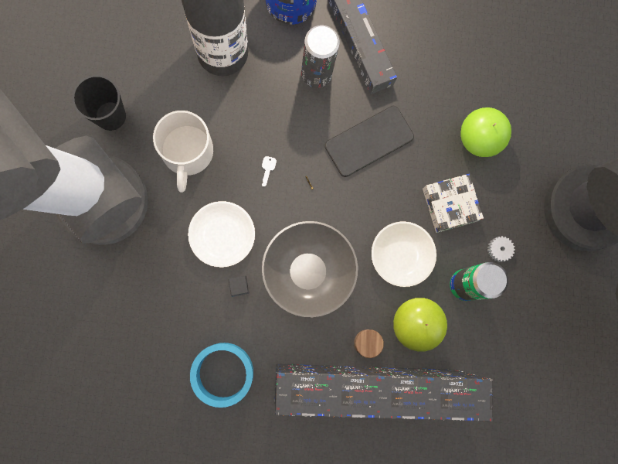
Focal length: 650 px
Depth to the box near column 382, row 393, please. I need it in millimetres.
870 millimetres
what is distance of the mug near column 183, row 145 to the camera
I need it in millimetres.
1084 millimetres
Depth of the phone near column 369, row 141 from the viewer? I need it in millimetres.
1098 millimetres
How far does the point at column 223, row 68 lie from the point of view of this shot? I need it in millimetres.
1075 millimetres
